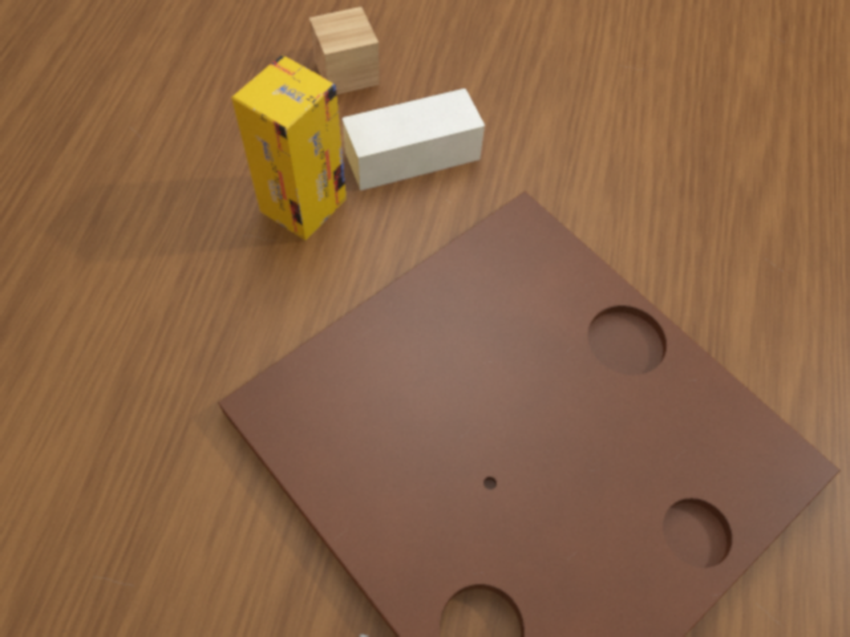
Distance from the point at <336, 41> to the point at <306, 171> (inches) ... 4.5
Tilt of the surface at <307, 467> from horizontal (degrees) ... 0
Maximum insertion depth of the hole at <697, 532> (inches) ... 0.3
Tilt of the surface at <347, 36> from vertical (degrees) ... 90
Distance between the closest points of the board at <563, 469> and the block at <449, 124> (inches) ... 1.6
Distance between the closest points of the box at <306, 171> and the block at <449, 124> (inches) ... 0.4
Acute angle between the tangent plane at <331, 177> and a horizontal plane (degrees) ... 90
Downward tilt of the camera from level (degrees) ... 60
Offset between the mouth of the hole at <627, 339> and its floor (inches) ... 0.3
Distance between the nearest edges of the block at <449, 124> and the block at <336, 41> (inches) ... 1.8
